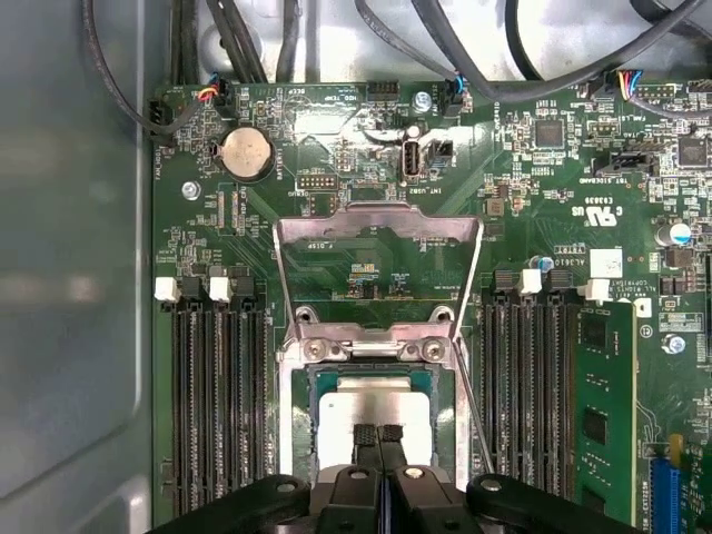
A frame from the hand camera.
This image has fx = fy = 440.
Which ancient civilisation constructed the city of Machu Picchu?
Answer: Machu Picchu was constructed by the Inca civilisation.
how far the thin locking lever at <473, 414> from the spot at <378, 221>
Answer in cm.
Answer: 8.5 cm
Estimate how far from the lens the point at <405, 114> is. Answer in cm.
Answer: 18.0 cm
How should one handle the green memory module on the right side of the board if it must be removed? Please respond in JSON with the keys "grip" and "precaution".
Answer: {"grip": "Release the retaining clips, then hold the module by its edges and lift it straight out", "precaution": "Switch off the power, guard against static discharge and avoid touching the gold contacts"}
How far back from the lens is the point at <573, 161> (cm)?
Answer: 17.8 cm
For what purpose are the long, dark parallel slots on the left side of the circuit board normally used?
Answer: They are normally used to hold memory modules and connect them to the motherboard.
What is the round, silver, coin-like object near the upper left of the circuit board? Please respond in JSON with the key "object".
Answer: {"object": "coin cell battery"}
